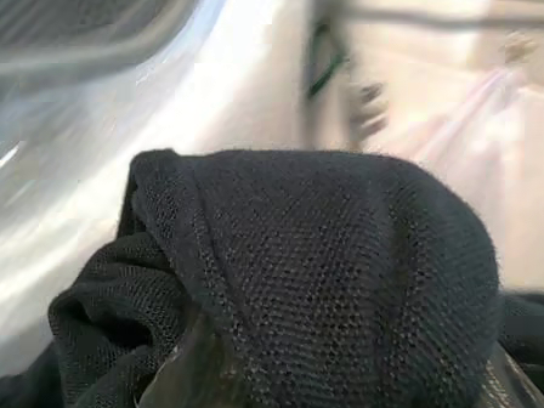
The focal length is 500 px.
> What is the distance between the camera and pixel x=169, y=97? Give it in cm.
Roughly 30.2 cm
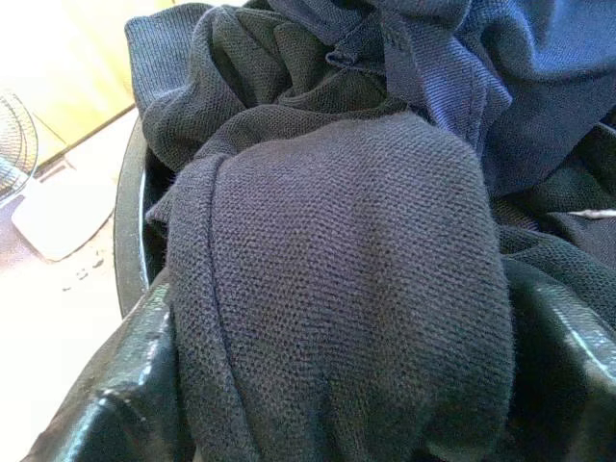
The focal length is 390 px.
> What is the distance between the camera and pixel x=553, y=233? Give it in cm.
Roughly 12.9 cm
